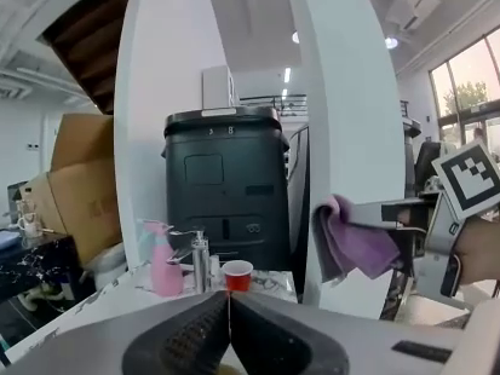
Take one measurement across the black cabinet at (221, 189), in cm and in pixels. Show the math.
Physical size ~ 50.4 cm
Edge pixels: (167, 191), (286, 187)
Apparent size = sqrt((286 - 167)**2 + (191 - 187)**2) = 119 px
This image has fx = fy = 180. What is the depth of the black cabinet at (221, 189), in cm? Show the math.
Distance = focal length * physical size / apparent size = 180 * 50.4 / 119 = 76.2 cm
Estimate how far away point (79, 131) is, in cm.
60.8
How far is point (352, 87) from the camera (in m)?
0.35
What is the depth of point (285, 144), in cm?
78.5
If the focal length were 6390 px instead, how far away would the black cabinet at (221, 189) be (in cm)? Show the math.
Distance = focal length * physical size / apparent size = 6390 * 50.4 / 119 = 2706.4 cm
